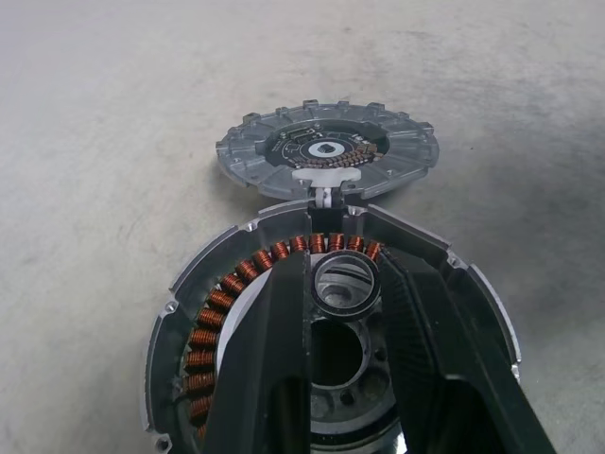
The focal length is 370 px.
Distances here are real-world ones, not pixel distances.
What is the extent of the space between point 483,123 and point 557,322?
0.107m

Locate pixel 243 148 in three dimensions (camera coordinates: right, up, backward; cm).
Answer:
(-2.4, 3.4, -15.3)

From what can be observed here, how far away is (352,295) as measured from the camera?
0.358ft

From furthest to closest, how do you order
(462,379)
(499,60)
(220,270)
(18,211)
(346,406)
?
(499,60), (18,211), (220,270), (346,406), (462,379)

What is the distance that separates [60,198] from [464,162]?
0.604 feet

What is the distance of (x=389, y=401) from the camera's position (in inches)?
3.57

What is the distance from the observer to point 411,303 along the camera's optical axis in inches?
2.82

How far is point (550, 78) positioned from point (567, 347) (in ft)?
0.537

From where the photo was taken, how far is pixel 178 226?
155 mm

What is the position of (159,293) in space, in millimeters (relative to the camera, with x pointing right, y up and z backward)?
(-52, -23, -135)

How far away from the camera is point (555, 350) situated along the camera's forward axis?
0.113 metres

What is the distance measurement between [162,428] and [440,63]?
23.4cm

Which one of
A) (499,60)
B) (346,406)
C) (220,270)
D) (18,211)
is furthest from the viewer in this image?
(499,60)

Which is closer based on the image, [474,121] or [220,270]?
[220,270]

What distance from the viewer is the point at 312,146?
160 mm

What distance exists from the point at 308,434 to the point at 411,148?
11.7 cm

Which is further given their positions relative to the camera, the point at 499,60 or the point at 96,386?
the point at 499,60

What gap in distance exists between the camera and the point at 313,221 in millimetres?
123

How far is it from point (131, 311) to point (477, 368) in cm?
11.3

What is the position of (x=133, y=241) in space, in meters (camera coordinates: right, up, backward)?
(-0.069, -0.005, -0.151)

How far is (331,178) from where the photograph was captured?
0.128 m

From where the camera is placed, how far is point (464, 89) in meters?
0.207

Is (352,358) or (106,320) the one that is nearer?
(352,358)
